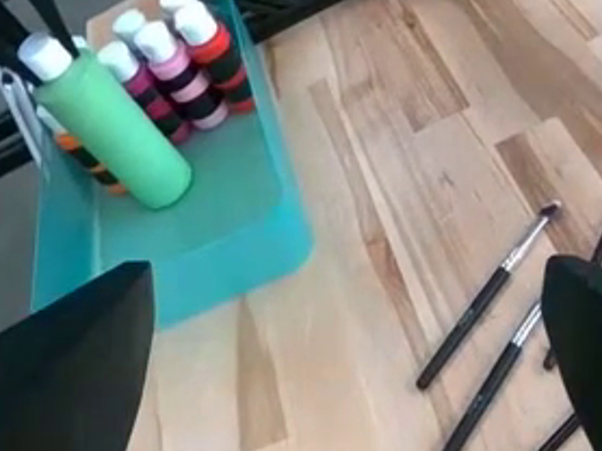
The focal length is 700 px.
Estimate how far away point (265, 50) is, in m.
0.63
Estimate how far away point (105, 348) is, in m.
0.08
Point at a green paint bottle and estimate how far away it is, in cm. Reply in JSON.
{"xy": [81, 94], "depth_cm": 46.9}
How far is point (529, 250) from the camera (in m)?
0.41
